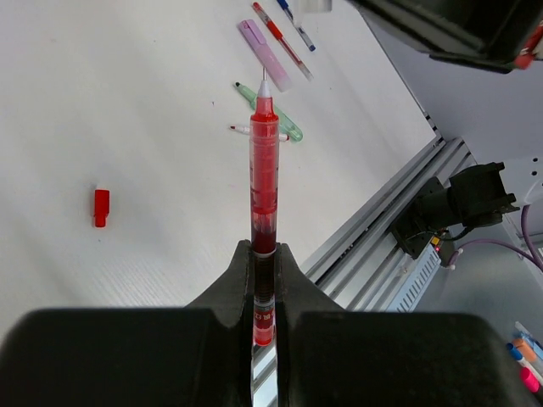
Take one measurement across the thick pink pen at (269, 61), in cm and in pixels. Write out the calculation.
True size ≈ 11.6 cm
Edges: (243, 20), (288, 89)
Size in pixels = √((288 − 243)² + (89 − 20)²) = 82 px
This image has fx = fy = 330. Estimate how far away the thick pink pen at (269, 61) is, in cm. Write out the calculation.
Depth = focal length × true size / size in pixels = 330 × 11.6 / 82 = 46.7 cm
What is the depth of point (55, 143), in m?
0.303
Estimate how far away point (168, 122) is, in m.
0.373
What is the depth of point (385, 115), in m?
0.629
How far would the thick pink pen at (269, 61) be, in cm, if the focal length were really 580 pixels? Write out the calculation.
Depth = focal length × true size / size in pixels = 580 × 11.6 / 82 = 82.0 cm
